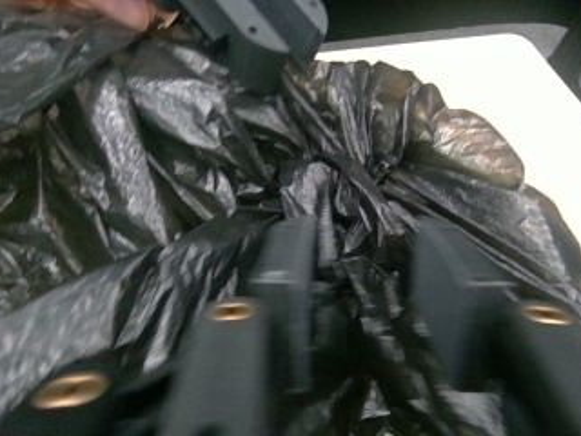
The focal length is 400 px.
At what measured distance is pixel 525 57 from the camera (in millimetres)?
472

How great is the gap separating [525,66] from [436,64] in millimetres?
115

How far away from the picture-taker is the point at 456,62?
18.14 inches

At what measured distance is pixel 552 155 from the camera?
1.266 ft

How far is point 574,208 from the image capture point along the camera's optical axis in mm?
352

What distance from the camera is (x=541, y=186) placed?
14.30 inches

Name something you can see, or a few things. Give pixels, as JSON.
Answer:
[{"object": "black bag", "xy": [124, 164]}]

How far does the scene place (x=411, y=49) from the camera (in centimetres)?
47.1

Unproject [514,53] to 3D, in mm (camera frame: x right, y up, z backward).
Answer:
(284, 208, -474)

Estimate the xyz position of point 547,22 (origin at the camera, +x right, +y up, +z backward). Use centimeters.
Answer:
(94.6, 72.1, -136.8)

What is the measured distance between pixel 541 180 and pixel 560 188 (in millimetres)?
19

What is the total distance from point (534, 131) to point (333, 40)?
1004 millimetres

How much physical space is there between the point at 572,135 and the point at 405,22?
103.0 centimetres

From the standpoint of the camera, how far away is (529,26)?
1379 mm

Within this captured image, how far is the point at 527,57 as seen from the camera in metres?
0.47
